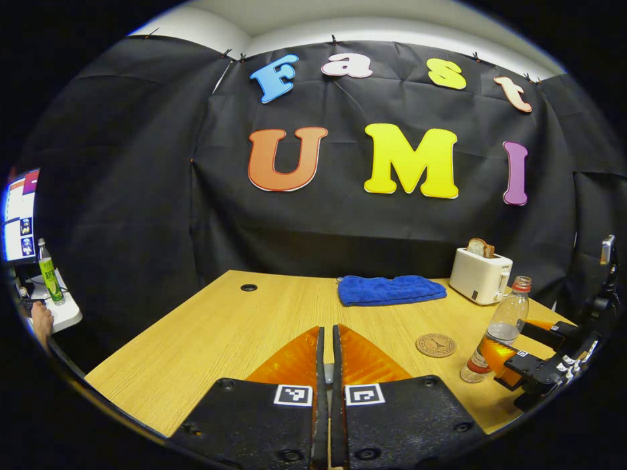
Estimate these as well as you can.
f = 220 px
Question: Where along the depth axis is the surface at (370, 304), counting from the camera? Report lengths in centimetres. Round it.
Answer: Depth: 53 cm.

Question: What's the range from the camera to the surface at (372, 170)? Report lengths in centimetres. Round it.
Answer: That's 67 cm.

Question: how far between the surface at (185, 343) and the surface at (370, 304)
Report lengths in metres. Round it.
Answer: About 0.46 m apart.

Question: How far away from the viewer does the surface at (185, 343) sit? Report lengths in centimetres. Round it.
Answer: Its depth is about 31 cm.

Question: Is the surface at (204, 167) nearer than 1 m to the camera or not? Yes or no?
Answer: Yes

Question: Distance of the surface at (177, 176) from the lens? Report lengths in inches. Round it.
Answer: Looks like 28 in.

